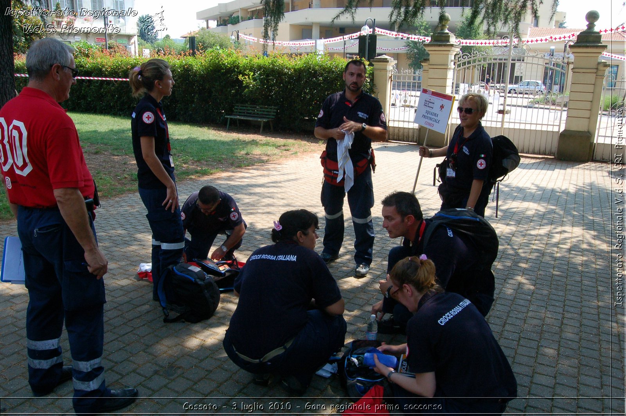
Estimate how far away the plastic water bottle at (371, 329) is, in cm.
367.8
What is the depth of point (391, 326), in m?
3.848
